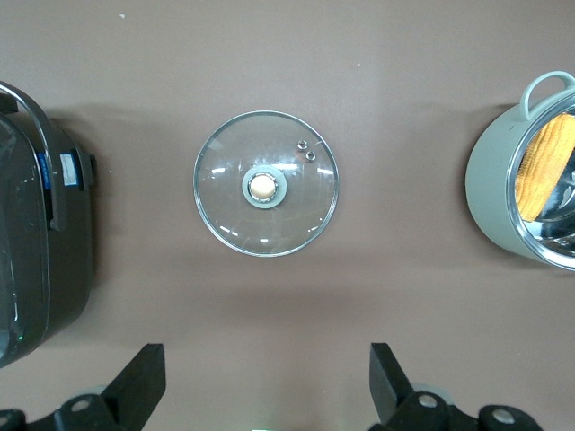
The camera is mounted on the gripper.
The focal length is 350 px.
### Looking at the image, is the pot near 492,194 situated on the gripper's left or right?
right

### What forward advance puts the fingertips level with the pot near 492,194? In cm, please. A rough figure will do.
roughly 32 cm

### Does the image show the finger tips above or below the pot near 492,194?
below

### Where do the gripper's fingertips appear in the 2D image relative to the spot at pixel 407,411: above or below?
above

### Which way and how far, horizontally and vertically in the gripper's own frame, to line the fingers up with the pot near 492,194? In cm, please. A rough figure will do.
29 cm right, 7 cm up

